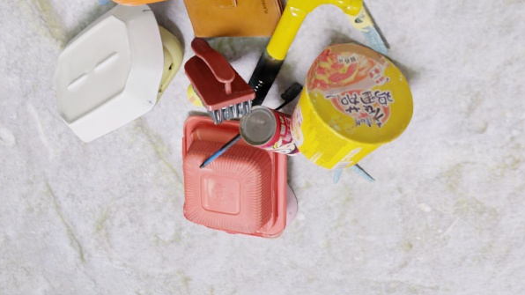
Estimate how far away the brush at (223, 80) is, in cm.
105.3
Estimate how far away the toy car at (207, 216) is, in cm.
127.8
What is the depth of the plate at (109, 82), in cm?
110.1
